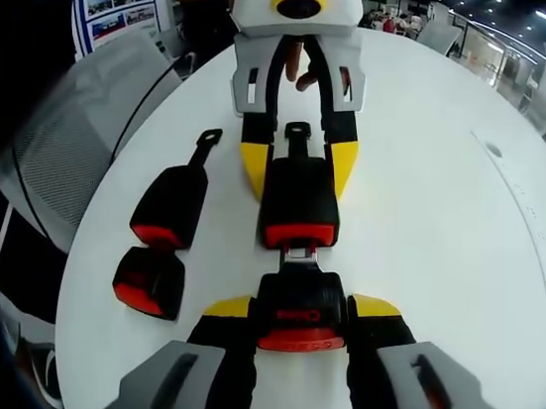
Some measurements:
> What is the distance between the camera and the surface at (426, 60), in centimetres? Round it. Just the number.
44
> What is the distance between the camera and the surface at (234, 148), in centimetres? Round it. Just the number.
23
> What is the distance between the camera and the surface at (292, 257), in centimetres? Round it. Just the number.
13
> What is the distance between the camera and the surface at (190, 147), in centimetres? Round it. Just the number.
25
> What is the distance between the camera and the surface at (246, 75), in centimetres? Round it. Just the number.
13
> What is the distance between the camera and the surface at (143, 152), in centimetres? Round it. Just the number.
26
